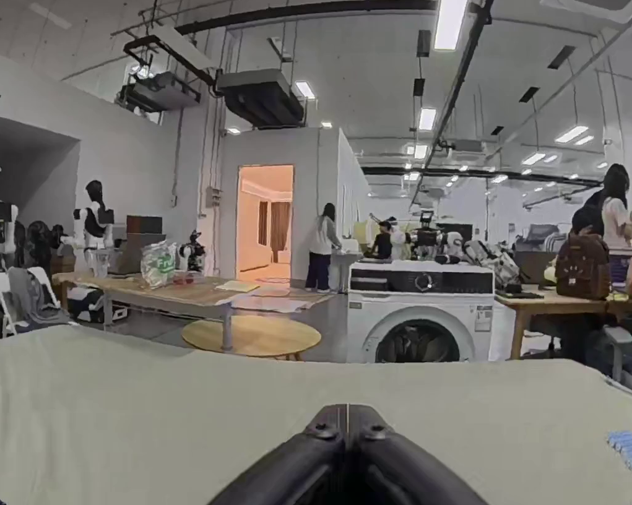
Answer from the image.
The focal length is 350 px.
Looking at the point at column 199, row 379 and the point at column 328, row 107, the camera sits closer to the point at column 199, row 379.
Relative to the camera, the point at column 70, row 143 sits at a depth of 4.2 m.
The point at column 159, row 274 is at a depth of 1.3 m.
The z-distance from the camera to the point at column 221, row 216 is 6.5 m.
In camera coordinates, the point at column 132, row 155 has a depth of 5.2 m.
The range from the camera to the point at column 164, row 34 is 3.5 m.
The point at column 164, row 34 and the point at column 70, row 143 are 2.1 m apart.
